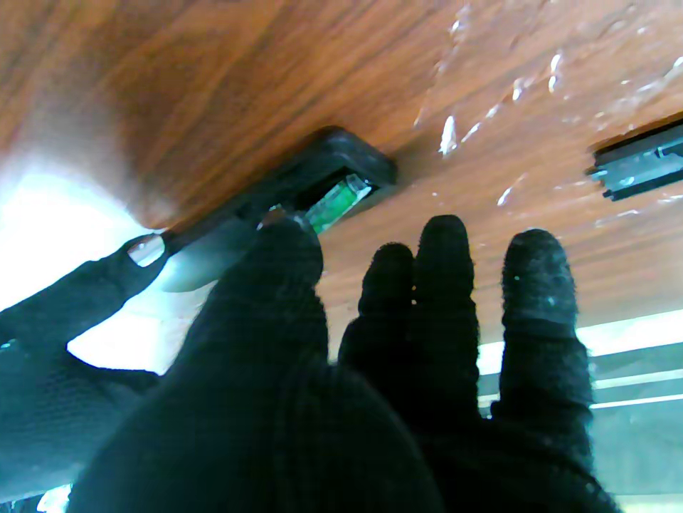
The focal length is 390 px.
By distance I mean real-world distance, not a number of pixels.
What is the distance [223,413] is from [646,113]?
0.538 ft

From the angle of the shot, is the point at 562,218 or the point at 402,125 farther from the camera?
the point at 562,218

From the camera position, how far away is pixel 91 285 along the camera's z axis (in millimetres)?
160

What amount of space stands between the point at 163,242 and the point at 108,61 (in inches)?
3.72

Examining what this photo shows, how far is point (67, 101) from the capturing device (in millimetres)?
109

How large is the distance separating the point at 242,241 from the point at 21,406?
4.11 inches

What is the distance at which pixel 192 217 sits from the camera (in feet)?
0.56

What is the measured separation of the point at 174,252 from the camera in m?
0.18

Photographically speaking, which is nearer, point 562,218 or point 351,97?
point 351,97

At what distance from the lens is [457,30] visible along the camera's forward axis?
0.335 ft

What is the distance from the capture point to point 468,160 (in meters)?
0.15

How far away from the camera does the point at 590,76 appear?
0.396 feet

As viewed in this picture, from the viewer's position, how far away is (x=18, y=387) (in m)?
0.14

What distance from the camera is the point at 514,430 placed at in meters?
0.10

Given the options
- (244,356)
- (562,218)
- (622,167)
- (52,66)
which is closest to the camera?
(244,356)

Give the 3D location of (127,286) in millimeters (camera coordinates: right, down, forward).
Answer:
(-96, 13, 169)

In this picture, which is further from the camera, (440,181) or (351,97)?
(440,181)

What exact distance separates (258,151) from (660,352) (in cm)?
47.2

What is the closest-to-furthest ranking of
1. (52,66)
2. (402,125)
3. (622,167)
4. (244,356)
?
1. (244,356)
2. (52,66)
3. (402,125)
4. (622,167)

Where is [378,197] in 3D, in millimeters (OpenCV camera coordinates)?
(16, -26, 169)

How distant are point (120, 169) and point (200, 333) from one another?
10.0 cm

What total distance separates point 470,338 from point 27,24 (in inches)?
5.60

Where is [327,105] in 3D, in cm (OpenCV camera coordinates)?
(-0.4, -4.7, 12.1)
